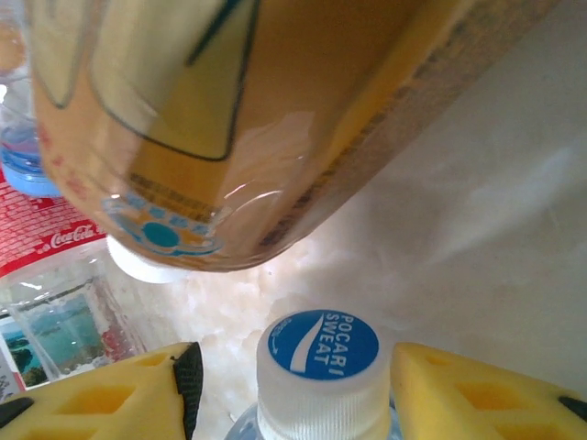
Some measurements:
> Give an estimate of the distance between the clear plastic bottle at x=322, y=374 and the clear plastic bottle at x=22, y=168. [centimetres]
14.4 centimetres
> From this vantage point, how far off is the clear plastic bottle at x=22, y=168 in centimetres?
14.4 centimetres
